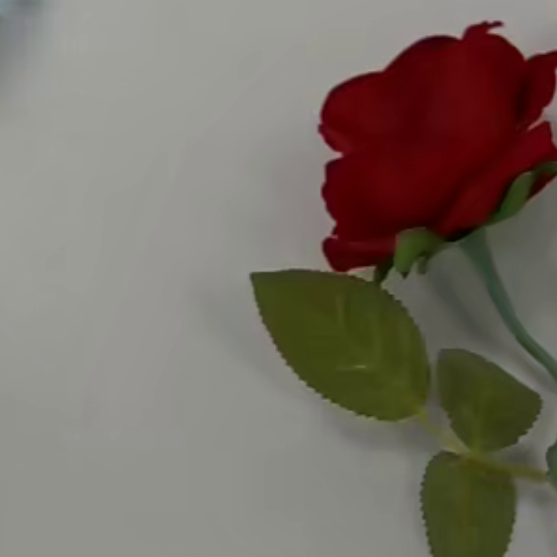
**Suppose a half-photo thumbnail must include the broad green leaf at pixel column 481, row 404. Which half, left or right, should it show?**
Right

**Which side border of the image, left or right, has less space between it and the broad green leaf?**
Right

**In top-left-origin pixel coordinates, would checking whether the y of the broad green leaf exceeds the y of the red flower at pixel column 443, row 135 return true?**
Yes

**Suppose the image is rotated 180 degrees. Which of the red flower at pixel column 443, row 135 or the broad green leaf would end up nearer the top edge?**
The broad green leaf

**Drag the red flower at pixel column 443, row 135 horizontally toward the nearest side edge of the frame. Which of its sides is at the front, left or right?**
Right

